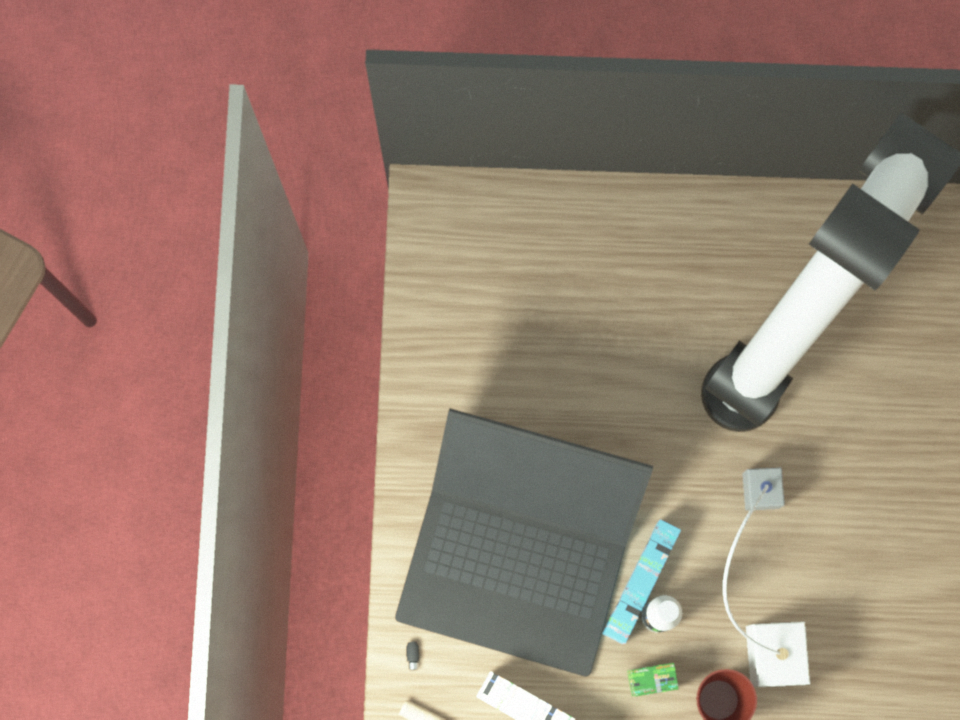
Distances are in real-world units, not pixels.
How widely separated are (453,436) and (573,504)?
8.41 inches

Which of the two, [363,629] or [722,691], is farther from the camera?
[363,629]

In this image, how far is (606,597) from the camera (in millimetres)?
2733

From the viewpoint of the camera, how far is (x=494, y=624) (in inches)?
107.32

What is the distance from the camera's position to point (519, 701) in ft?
8.648

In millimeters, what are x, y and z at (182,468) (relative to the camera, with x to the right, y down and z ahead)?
(-578, 211, 3476)

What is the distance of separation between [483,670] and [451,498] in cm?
26.6

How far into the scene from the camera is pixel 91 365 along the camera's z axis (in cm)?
351.4

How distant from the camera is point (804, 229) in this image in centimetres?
285.3

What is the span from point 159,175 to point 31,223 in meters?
0.271

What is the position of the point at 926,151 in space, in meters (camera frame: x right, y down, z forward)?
(0.565, -0.264, 2.263)

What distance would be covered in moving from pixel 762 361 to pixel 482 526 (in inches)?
20.36

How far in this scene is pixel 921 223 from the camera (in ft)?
9.366

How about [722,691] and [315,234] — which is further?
[315,234]

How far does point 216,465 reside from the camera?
2.479 meters

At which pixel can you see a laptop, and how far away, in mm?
(521, 542), 2749 mm

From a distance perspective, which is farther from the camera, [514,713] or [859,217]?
[514,713]

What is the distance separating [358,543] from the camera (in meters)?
3.449
